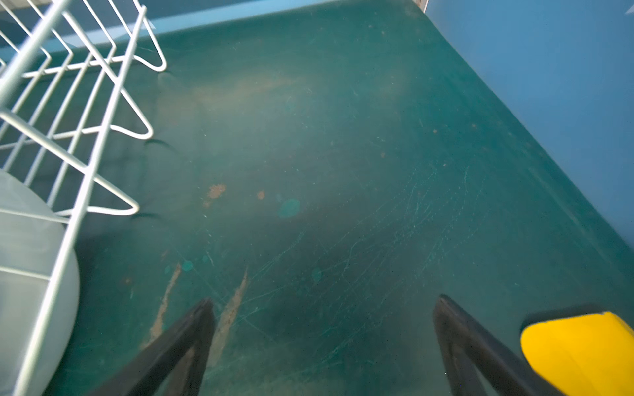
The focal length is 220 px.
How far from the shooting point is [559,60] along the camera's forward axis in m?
0.212

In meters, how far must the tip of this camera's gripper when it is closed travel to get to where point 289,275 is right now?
0.072

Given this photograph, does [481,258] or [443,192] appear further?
[443,192]

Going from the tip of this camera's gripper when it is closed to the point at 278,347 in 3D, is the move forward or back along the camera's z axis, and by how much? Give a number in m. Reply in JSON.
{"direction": "forward", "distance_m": 0.048}

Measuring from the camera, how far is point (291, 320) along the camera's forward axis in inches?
5.85

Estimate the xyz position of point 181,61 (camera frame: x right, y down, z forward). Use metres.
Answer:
(-0.176, -0.142, 0.285)

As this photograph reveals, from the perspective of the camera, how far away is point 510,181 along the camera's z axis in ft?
0.630

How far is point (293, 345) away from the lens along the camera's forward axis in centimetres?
14.2

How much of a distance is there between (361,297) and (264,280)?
0.069 m

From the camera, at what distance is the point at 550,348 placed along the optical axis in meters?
0.132

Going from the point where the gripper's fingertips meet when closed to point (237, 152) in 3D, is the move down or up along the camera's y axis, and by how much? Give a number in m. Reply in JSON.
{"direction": "up", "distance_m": 0.076}

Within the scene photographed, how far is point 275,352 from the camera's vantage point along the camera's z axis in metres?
0.141

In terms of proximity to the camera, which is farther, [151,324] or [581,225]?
[581,225]

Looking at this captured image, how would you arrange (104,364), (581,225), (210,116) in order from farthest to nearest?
1. (210,116)
2. (581,225)
3. (104,364)

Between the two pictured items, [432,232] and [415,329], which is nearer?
[415,329]

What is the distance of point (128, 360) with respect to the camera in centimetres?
14.2

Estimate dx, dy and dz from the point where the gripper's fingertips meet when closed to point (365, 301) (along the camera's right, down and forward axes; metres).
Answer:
(0.033, 0.027, 0.058)

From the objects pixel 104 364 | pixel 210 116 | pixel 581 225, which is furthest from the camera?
pixel 210 116

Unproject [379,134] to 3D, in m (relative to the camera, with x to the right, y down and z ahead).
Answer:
(0.060, -0.042, 0.220)

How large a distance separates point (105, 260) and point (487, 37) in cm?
44.2

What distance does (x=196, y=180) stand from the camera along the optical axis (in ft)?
0.665

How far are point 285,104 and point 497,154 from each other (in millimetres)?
213

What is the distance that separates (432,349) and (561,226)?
0.138m

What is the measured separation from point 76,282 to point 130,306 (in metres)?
0.043

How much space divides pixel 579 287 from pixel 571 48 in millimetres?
198

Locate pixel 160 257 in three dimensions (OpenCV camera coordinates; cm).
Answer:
(-12.2, 5.6, 17.1)

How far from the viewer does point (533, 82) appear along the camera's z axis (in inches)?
9.10
